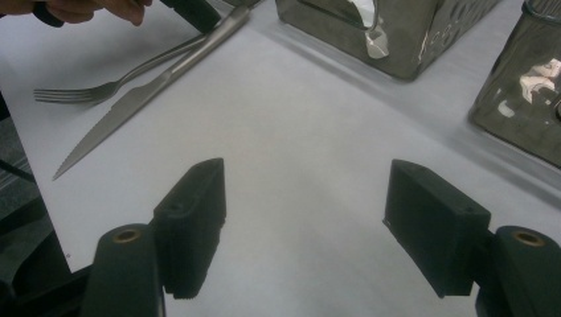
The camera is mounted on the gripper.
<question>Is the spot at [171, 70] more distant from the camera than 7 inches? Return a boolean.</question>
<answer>True</answer>
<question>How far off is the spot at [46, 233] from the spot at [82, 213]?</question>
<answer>3.8 inches</answer>
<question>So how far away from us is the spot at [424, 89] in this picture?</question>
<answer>8.2 inches</answer>
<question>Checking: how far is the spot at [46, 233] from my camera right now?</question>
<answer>10.1 inches</answer>
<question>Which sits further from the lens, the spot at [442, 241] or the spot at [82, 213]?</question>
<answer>The spot at [82, 213]</answer>
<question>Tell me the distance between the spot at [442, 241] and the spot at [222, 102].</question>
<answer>7.8 inches</answer>
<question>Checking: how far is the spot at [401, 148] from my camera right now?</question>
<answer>7.3 inches</answer>
